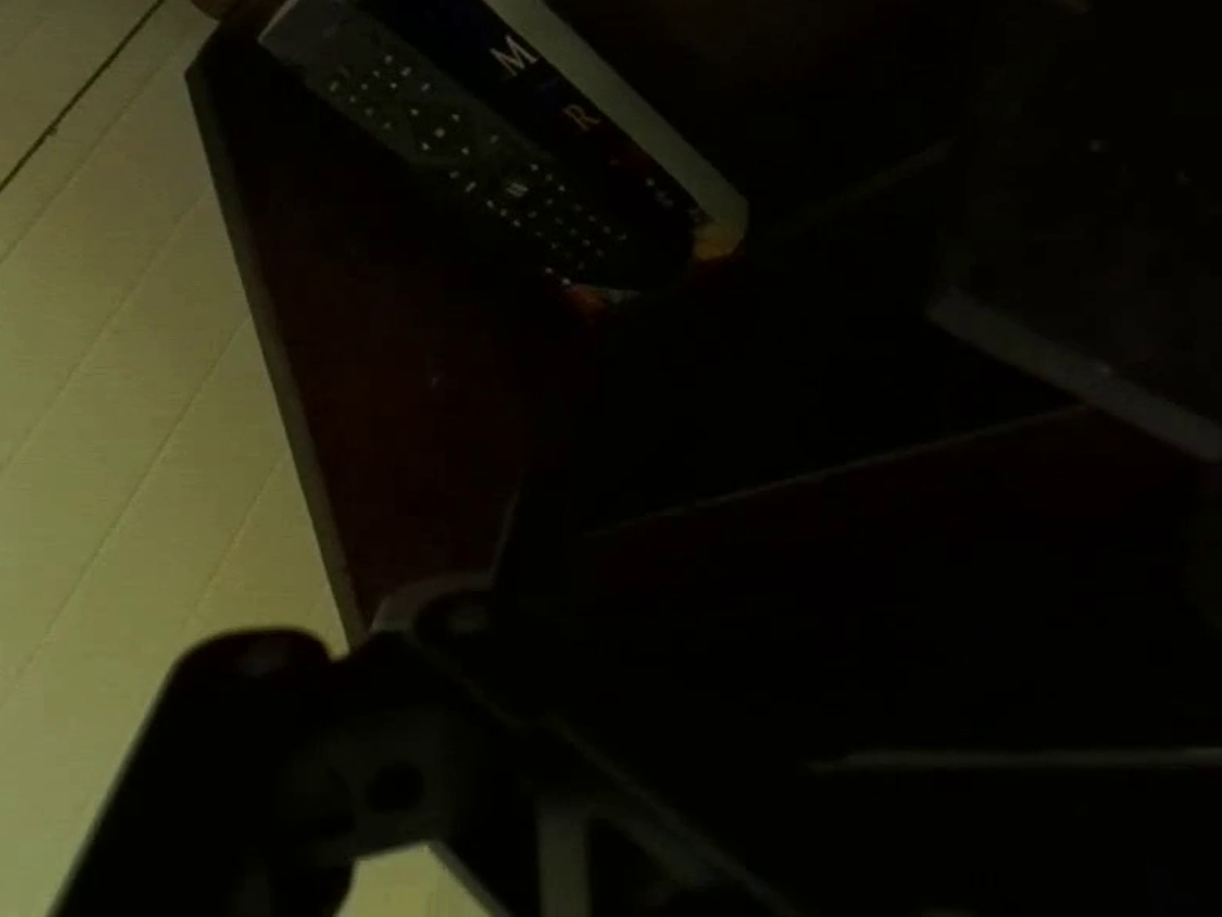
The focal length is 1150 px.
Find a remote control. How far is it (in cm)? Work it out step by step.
Position in the image: (453, 148)
Edge pixels: (313, 42), (650, 282)
Apparent size = √((650 − 313)² + (282 − 42)²) = 414 px
Actual size ≈ 16.4 cm
Distance = focal length × actual size ÷ apparent size = 1150 × 16.4 ÷ 414 = 45.6 cm
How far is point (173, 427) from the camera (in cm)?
90.1
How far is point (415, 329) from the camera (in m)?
0.548
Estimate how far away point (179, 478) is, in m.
0.897
